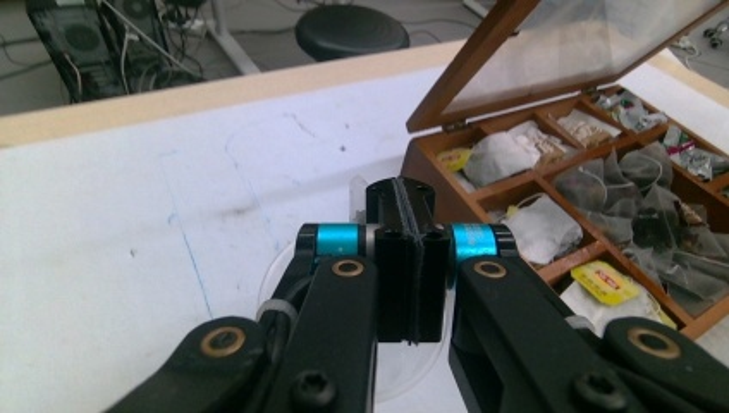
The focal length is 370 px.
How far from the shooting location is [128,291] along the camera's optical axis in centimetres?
22.6

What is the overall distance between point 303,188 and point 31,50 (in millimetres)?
1860

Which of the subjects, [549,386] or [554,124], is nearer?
[549,386]

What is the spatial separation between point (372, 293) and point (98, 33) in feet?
4.79

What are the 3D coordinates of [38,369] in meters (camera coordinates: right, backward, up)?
(-0.170, -0.194, -0.085)

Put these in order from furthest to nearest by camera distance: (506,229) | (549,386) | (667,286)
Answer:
(667,286), (506,229), (549,386)

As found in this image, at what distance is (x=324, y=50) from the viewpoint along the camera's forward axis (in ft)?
3.06

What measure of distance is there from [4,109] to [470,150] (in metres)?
1.66

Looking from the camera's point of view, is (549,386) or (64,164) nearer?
(549,386)

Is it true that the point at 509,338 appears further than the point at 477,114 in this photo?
No

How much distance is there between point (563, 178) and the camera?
275mm

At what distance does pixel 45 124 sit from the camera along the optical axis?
312 millimetres

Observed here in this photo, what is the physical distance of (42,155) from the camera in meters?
0.29

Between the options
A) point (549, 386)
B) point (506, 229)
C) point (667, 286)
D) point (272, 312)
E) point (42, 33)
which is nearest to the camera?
point (549, 386)

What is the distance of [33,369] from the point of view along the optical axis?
0.636 feet

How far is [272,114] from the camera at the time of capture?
354mm

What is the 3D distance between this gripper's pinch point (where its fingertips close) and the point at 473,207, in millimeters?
138

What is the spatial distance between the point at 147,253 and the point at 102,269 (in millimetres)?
26

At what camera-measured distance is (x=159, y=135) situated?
31.6 cm

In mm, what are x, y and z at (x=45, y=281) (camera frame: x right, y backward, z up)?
(-193, -224, -45)

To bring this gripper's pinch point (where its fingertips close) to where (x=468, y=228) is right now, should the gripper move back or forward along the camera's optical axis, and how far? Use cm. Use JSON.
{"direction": "back", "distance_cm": 2.1}

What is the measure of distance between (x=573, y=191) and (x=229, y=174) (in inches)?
10.20

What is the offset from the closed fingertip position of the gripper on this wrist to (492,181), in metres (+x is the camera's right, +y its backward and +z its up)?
(0.082, -0.154, 0.025)

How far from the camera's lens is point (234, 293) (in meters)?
0.23

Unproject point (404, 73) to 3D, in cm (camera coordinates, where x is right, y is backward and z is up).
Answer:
(4.8, -44.9, 16.1)

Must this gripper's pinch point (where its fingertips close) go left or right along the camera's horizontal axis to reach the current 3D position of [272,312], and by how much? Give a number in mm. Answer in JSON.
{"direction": "left", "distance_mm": 27}

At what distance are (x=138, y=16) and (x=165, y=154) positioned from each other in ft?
4.49
